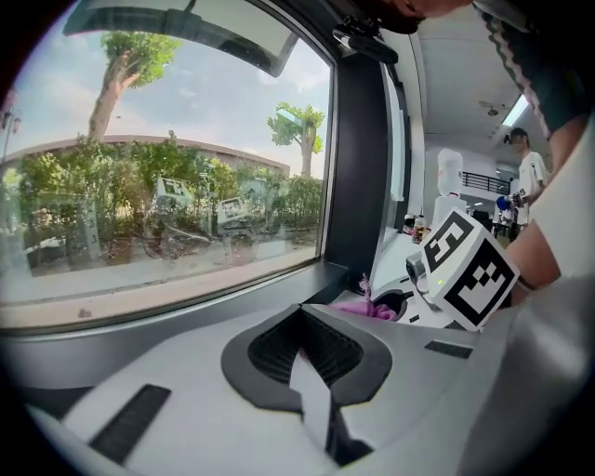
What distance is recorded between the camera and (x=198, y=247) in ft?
0.517

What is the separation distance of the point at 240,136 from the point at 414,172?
2828 mm

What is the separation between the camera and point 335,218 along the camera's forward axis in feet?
1.028

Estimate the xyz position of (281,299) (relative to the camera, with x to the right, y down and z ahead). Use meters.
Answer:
(-0.025, 0.088, 0.186)

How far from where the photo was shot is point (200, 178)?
0.143 meters

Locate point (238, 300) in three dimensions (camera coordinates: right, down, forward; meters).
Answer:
(-0.082, 0.086, 0.171)

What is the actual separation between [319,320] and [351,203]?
0.841 ft

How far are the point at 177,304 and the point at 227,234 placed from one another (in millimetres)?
115

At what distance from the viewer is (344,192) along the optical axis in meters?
0.291

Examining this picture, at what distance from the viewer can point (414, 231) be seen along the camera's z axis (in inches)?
38.75

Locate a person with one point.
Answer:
[530,181]

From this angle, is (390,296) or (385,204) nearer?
(390,296)

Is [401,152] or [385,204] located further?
[401,152]

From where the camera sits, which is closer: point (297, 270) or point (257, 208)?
point (257, 208)

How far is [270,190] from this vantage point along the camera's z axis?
22.2cm

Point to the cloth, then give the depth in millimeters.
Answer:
(363, 306), 155 millimeters

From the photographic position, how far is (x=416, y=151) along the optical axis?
1754mm

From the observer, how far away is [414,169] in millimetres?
1864

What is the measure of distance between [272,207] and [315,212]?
0.384ft
